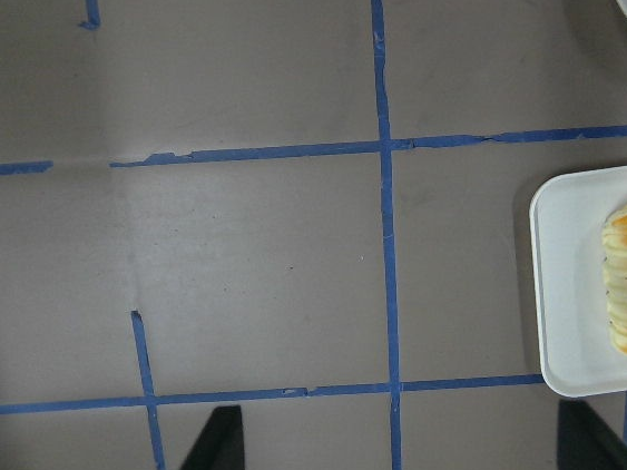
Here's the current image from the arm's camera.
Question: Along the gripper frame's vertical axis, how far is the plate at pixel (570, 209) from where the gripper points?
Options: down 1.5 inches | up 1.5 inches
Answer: up 1.5 inches

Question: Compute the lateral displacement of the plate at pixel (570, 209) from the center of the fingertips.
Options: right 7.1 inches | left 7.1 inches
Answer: right 7.1 inches

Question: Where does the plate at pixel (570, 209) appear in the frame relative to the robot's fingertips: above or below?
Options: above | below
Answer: above

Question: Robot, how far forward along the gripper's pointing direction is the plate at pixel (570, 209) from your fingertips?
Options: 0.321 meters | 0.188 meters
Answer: 0.321 meters

